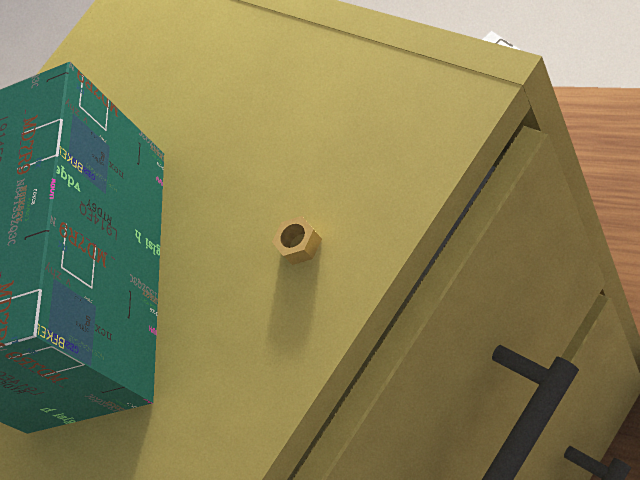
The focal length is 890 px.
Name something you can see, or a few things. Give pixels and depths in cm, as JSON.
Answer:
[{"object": "nut", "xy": [290, 233], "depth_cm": 36.0}]

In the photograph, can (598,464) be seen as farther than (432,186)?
Yes

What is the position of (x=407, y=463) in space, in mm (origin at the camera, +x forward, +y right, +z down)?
(372, 37, 94)

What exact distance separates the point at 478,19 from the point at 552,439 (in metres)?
1.516

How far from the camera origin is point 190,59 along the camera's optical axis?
0.445 metres

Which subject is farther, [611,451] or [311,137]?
[611,451]

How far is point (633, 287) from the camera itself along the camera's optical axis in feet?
2.125

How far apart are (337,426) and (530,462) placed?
0.632 ft

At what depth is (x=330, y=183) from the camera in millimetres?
369

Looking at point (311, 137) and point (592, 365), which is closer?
point (311, 137)

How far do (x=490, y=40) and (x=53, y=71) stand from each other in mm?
320

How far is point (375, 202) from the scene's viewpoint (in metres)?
0.354

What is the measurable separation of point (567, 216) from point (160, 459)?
20.6 cm

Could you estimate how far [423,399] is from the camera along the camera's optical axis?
36.1 centimetres

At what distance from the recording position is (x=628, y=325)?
1.838 ft

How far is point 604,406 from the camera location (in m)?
0.546

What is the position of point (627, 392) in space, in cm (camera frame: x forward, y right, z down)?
(57.2, 19.8, 9.8)

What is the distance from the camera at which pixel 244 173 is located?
1.287 ft
